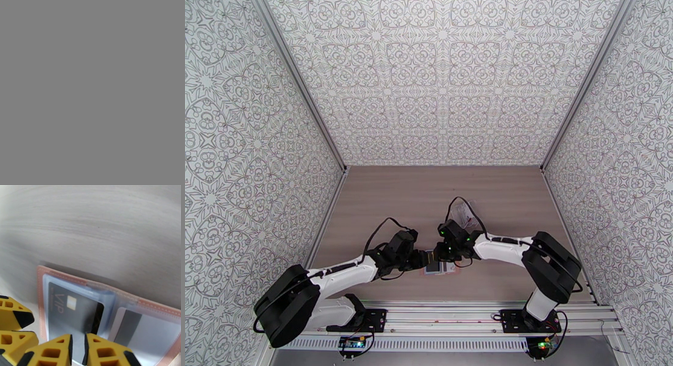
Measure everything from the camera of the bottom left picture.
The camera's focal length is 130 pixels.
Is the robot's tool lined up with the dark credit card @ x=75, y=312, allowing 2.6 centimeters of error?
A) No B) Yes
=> B) Yes
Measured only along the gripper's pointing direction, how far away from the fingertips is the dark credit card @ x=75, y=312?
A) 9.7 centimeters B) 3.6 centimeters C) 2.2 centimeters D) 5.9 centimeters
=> C) 2.2 centimeters
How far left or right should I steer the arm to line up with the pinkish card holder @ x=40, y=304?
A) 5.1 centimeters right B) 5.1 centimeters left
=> B) 5.1 centimeters left
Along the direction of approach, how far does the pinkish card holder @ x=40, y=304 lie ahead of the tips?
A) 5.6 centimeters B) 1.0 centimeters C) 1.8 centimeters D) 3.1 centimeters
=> A) 5.6 centimeters
